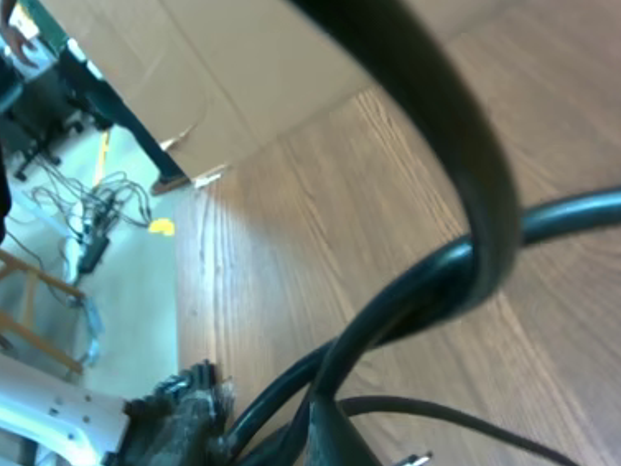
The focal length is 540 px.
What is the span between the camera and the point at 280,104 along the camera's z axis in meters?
0.946

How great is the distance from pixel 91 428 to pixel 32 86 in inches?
141.16

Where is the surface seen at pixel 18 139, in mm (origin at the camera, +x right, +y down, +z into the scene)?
(-1991, -640, 3487)

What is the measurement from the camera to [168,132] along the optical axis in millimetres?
924

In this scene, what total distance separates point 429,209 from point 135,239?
6.915 feet

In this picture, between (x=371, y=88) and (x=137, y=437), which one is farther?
(x=371, y=88)

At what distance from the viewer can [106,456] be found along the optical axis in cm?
46.9

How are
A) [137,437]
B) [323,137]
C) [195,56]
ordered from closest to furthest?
1. [137,437]
2. [195,56]
3. [323,137]

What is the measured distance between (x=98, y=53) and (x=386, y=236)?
52.3 centimetres

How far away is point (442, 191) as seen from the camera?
727 mm

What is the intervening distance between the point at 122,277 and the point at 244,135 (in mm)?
1673

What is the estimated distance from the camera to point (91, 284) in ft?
8.209

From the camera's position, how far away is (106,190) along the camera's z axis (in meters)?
3.026

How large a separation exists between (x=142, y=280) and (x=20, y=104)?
1955 mm

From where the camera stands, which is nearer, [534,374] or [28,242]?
[534,374]

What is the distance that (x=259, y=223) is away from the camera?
863mm

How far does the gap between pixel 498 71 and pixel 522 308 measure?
0.412 metres

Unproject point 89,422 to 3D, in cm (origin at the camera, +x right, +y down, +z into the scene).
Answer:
(-19.8, 17.0, 46.7)

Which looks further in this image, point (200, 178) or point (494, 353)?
point (200, 178)

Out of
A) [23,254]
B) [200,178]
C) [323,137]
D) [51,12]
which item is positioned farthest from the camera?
[23,254]

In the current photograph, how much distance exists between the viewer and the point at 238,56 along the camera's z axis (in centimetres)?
86.7

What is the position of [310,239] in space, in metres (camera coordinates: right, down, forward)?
(-0.002, 0.009, 0.786)

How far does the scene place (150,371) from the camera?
1.950 meters
